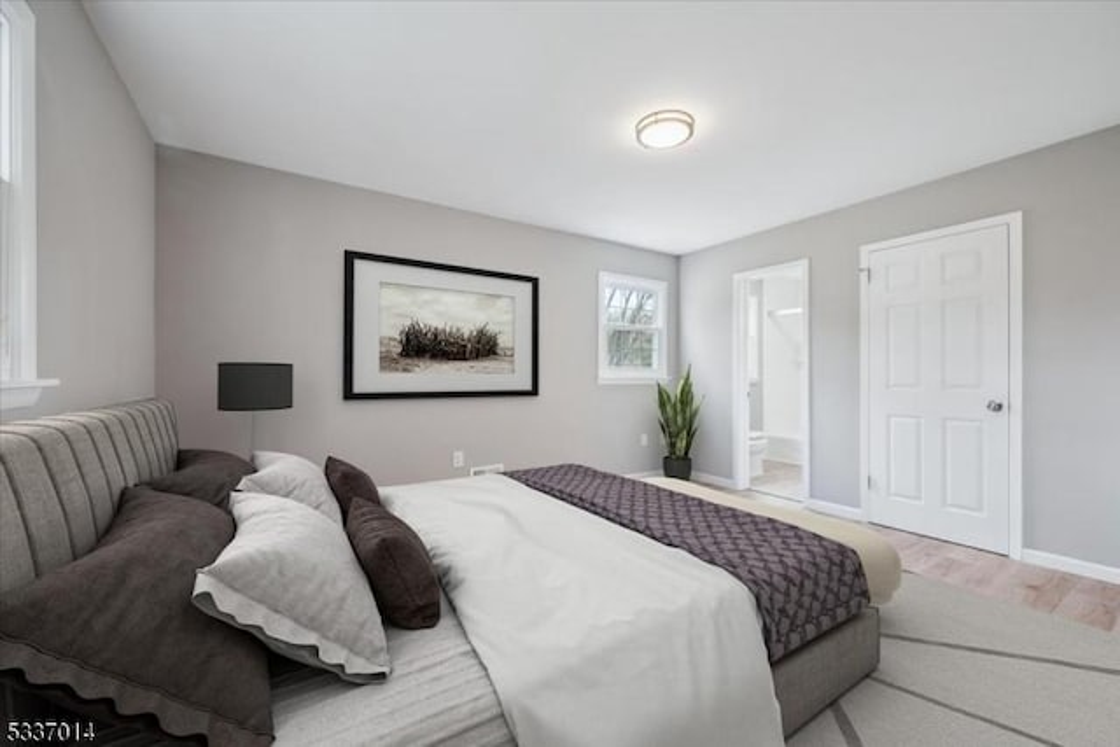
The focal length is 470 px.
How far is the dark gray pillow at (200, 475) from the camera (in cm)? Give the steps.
Edge pixels: (145, 485), (254, 468)
Real size ≈ 37.6 cm
Size in the image = √((254 − 145)² + (485 − 468)²) = 110 px
Distance = focal length × real size / size in the image = 470 × 37.6 / 110 = 160.7 cm
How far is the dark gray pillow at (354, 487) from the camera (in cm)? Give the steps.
Edge pixels: (325, 459), (347, 512)
Real size ≈ 22.1 cm
Size in the image = √((347 − 325)² + (512 − 459)²) = 57 px
Distance = focal length × real size / size in the image = 470 × 22.1 / 57 = 182.2 cm
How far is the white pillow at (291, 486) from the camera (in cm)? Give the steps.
Edge pixels: (237, 484), (342, 519)
Real size ≈ 37.1 cm
Size in the image = √((342 − 237)² + (519 − 484)²) = 111 px
Distance = focal length × real size / size in the image = 470 × 37.1 / 111 = 157.1 cm
